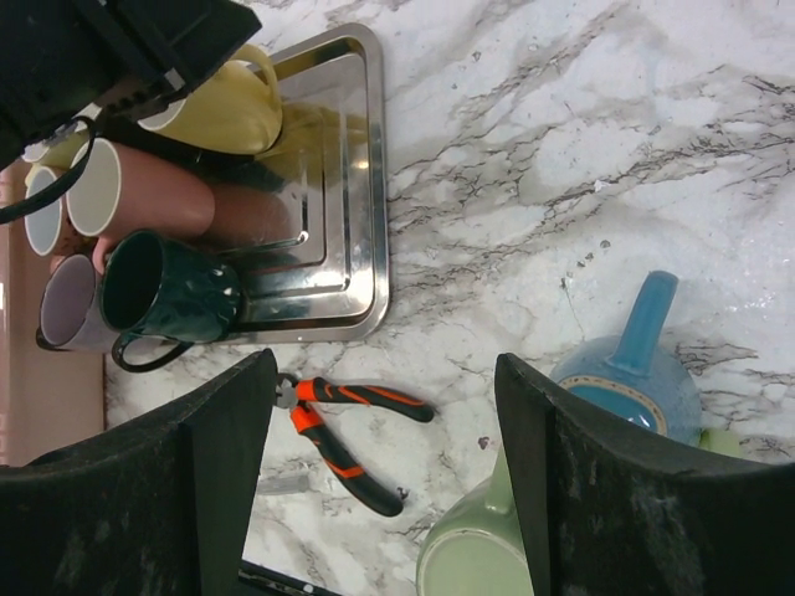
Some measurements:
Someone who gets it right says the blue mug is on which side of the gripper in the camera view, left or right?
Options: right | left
right
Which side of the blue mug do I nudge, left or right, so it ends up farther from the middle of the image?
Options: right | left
left
